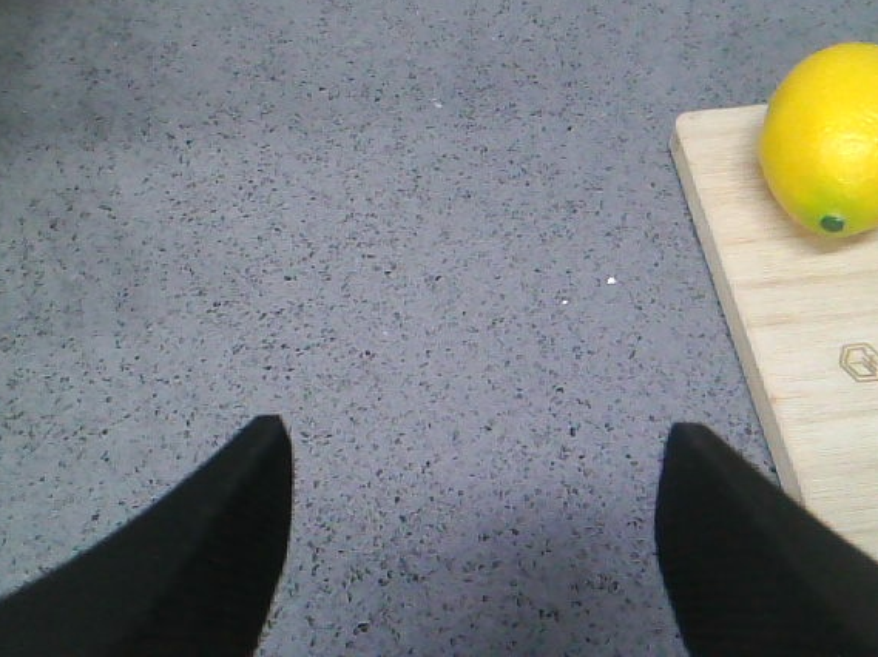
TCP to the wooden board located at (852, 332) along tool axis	17.6 cm
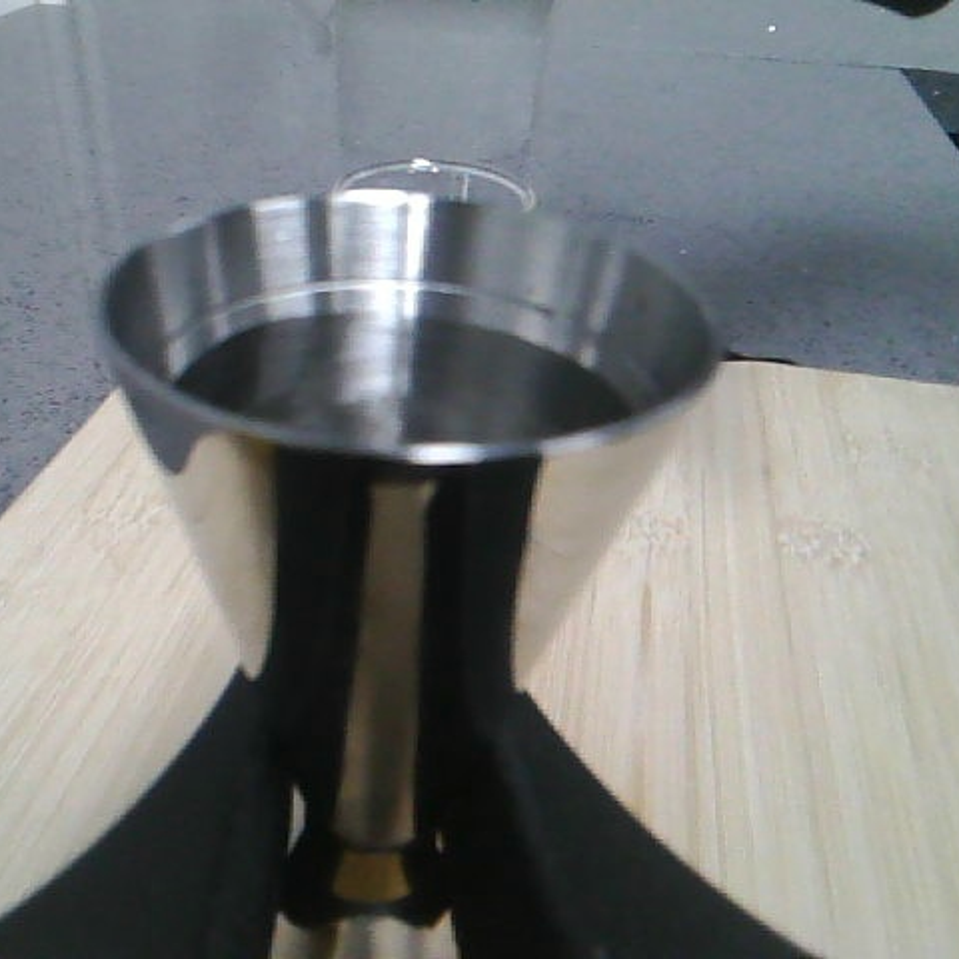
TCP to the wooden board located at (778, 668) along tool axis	7.3 cm
